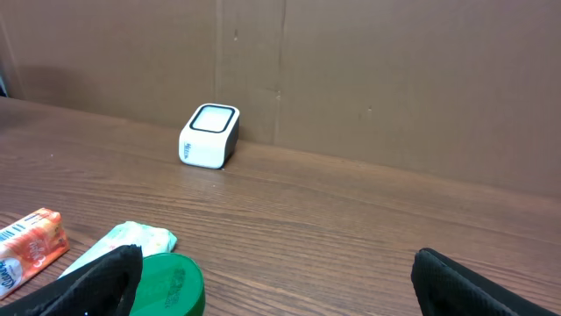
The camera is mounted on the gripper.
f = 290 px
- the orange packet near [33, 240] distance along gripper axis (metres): 0.150
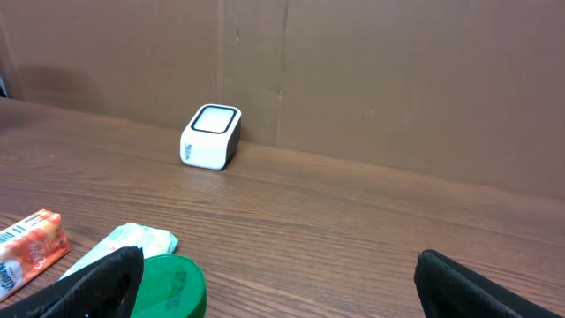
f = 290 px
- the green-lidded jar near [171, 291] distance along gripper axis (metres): 0.069
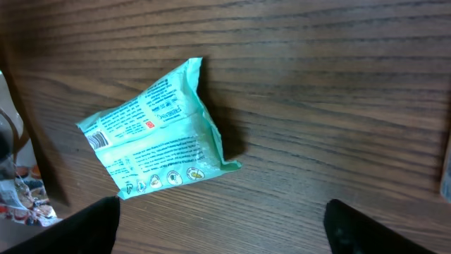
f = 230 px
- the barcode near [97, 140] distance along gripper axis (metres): 0.086
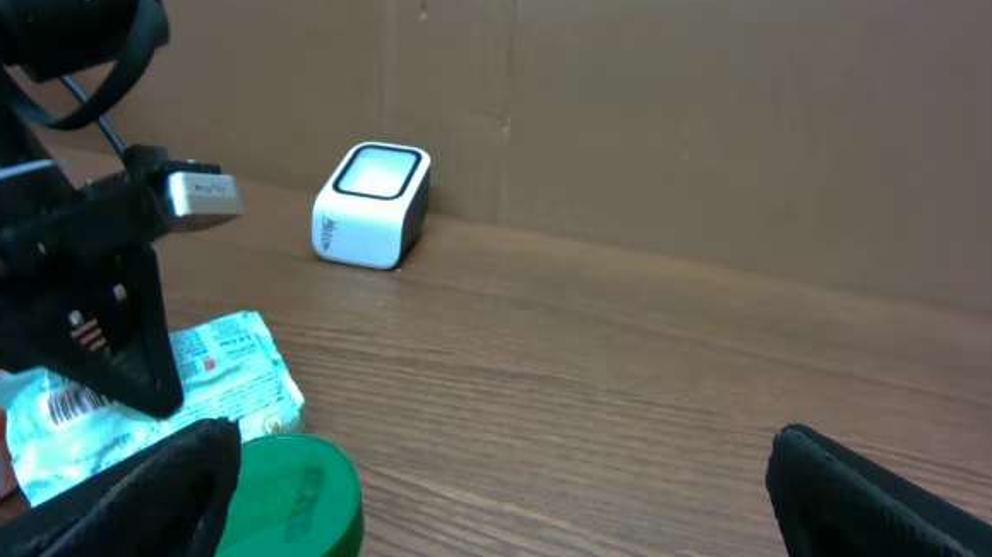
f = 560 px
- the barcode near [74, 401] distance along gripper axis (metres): 0.119
